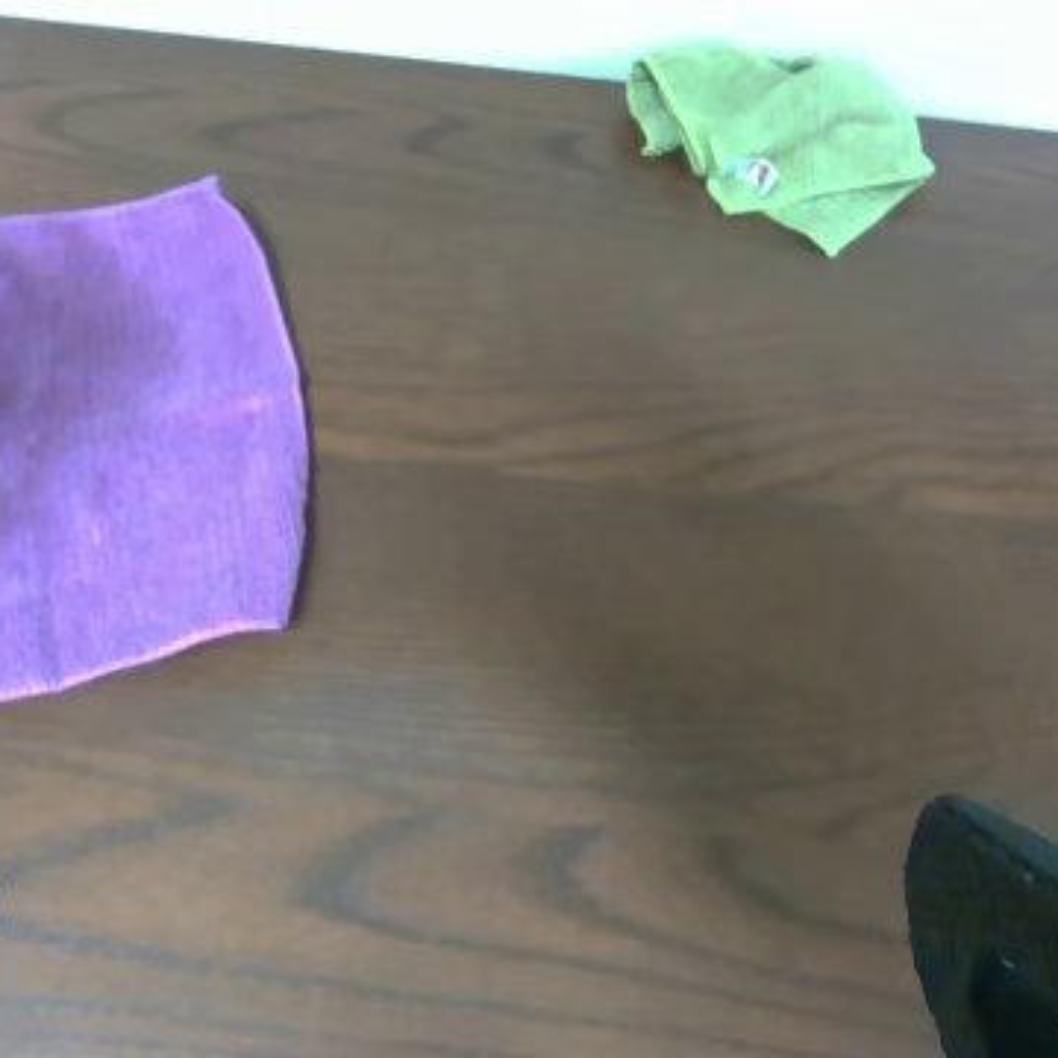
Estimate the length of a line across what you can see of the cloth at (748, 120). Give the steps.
Physical size ≈ 20.1 cm
Edge pixels: (634, 73), (913, 188)
Size in the image = √((913 − 634)² + (188 − 73)²) = 302 px
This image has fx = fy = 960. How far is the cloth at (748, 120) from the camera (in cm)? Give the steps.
Depth = focal length × physical size ÷ size in the image = 960 × 20.1 ÷ 302 = 63.9 cm
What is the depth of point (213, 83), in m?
0.639
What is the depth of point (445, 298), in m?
0.562
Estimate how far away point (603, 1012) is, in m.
0.379
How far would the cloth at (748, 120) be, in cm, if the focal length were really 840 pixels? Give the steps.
Depth = focal length × physical size ÷ size in the image = 840 × 20.1 ÷ 302 = 55.9 cm
